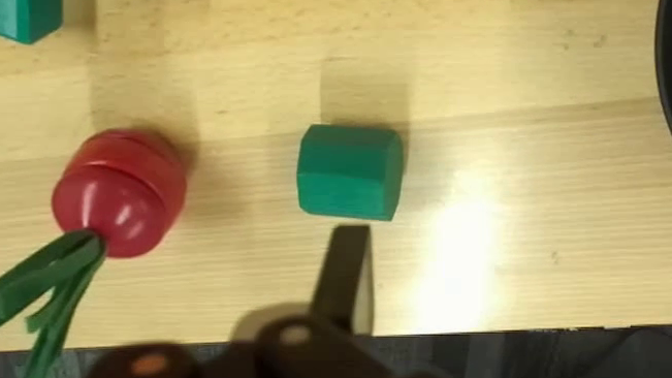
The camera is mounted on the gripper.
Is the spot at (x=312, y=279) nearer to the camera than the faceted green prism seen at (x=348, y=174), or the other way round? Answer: faceted green prism seen at (x=348, y=174)
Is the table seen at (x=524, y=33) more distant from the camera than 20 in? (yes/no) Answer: no
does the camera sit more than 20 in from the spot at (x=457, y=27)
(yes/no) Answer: no
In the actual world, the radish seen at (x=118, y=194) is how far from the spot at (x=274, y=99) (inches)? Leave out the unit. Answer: 3.0
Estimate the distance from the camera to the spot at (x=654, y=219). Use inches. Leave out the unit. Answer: 12.7
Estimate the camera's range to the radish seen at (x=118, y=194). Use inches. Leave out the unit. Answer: 13.2
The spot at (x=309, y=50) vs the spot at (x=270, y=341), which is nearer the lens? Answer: spot at (x=270, y=341)
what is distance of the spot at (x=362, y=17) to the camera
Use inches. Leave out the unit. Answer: 12.3
